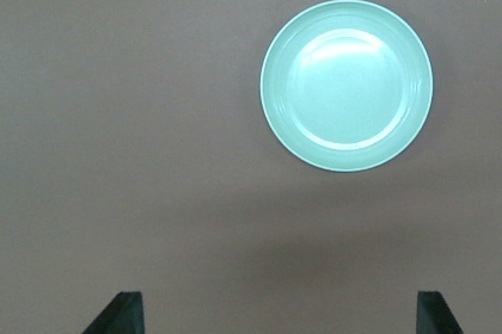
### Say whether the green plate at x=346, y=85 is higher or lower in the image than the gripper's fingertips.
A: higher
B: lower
A: higher

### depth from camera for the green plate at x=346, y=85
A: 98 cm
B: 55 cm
B: 55 cm

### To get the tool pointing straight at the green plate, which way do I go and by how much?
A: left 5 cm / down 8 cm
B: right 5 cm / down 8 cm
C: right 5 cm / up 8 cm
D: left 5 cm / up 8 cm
C: right 5 cm / up 8 cm

